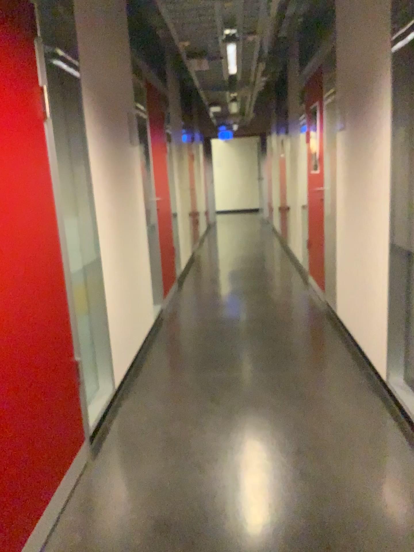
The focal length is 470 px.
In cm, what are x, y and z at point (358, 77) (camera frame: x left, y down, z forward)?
(-89, -113, 273)

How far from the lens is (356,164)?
288 cm

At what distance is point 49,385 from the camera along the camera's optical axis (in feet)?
5.77

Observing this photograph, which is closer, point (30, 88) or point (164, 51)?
point (30, 88)

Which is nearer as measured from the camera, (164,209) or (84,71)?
(84,71)

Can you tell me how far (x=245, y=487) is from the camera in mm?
1875

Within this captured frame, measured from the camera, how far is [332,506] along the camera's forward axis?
68.4 inches

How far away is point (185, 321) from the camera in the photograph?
399 cm

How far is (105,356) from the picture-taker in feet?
8.52

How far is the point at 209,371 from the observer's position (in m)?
2.99

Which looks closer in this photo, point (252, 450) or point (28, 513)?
point (28, 513)

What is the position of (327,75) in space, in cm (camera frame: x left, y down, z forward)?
(-96, -154, 369)

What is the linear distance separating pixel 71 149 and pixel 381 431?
6.58ft

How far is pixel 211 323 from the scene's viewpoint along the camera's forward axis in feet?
12.8

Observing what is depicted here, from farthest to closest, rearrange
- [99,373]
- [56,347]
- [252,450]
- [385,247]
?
[99,373] → [385,247] → [252,450] → [56,347]

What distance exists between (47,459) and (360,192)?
2193mm

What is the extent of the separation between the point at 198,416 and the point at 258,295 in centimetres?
233

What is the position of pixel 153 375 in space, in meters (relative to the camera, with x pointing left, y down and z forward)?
(0.34, 0.67, 2.98)

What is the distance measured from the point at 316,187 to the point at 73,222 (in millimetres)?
2736

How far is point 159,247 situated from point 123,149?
4.68 ft

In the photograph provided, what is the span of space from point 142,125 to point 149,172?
410 mm

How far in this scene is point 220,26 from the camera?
3.55 m

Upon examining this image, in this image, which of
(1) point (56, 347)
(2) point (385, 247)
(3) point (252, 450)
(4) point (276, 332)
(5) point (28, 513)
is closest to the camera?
(5) point (28, 513)
